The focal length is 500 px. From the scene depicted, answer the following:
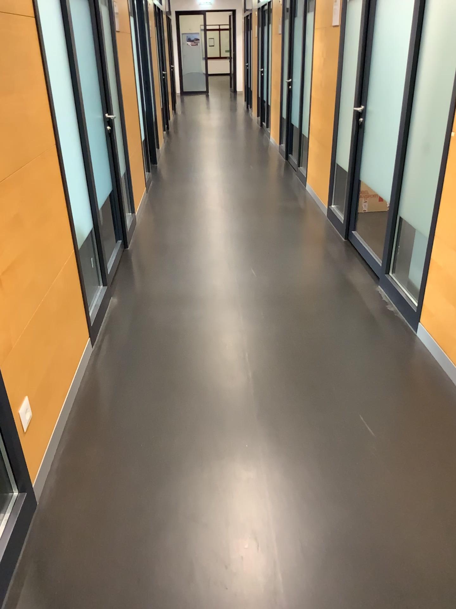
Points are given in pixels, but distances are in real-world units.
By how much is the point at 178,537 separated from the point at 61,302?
1102mm

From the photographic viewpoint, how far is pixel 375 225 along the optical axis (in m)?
4.46

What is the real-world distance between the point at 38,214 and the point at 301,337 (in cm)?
153

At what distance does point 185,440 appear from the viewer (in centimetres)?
209

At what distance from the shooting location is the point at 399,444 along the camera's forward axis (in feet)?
6.68

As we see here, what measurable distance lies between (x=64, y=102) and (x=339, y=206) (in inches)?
115

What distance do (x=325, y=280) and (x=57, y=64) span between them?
83.0 inches

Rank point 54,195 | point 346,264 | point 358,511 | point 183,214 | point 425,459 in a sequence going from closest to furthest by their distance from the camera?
1. point 358,511
2. point 425,459
3. point 54,195
4. point 346,264
5. point 183,214

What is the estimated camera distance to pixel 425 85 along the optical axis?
261 cm

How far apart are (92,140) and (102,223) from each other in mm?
577

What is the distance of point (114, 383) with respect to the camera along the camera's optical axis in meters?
2.46

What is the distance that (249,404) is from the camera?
2.29 metres

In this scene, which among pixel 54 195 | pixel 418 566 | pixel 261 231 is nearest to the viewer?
pixel 418 566

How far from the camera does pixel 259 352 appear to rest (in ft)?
8.81

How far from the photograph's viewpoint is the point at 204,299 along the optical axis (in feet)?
10.7

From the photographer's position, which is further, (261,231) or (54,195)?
(261,231)

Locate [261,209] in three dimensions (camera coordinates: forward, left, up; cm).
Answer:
(494, -34, 87)

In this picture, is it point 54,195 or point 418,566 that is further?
point 54,195

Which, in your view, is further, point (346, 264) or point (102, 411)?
point (346, 264)

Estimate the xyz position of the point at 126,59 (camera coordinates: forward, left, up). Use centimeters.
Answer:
(418, 84, 197)

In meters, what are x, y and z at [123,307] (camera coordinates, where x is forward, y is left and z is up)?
(3.19, 0.65, -0.06)

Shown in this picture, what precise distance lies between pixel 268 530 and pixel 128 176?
3.54m

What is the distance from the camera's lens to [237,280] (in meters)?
3.52
